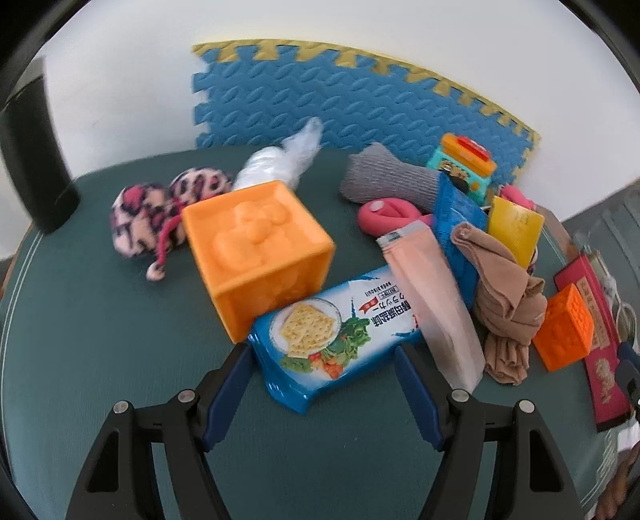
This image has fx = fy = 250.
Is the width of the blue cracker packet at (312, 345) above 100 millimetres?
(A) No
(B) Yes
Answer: (A) No
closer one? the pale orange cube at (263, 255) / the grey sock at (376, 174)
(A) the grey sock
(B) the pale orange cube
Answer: (B) the pale orange cube
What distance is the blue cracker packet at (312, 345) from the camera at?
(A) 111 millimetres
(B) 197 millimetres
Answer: (A) 111 millimetres
